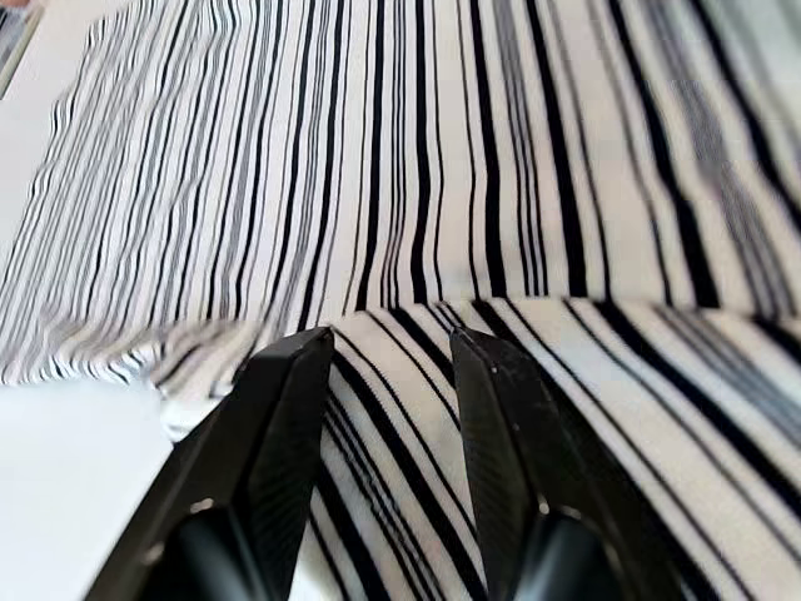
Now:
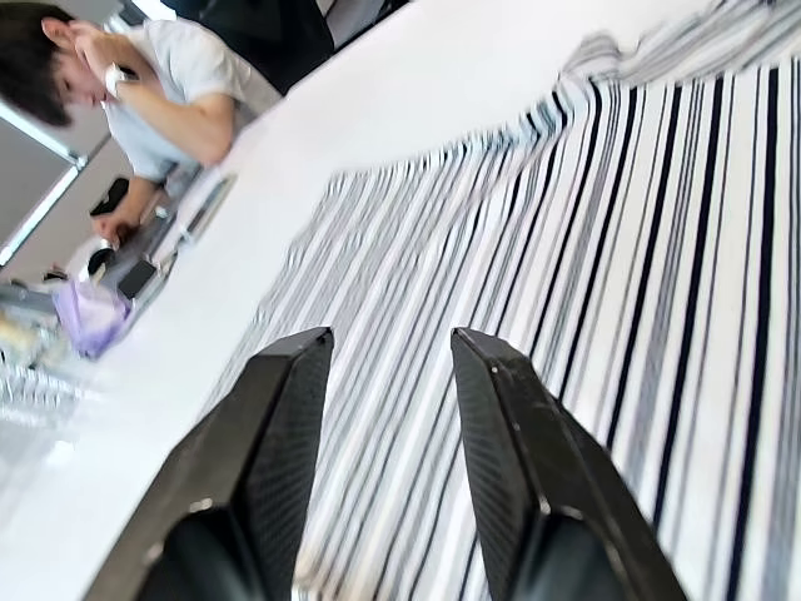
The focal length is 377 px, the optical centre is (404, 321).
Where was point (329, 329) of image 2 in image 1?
moved
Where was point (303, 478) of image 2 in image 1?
on the gripper
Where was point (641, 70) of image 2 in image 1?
out of view
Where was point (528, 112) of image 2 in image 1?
out of view
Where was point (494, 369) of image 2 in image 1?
on the gripper
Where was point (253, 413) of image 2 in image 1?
on the gripper
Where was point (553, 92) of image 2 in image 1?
out of view
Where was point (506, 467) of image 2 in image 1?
on the gripper
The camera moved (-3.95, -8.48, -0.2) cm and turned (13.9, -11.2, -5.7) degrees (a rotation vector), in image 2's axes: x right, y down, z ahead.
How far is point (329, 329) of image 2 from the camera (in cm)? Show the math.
Match in image 1: it moved, so can't triangulate
Depth ≈ 9.8 cm
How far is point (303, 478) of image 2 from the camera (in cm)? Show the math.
Match in image 1: it moves with the camera, so can't triangulate
Depth ≈ 7.6 cm
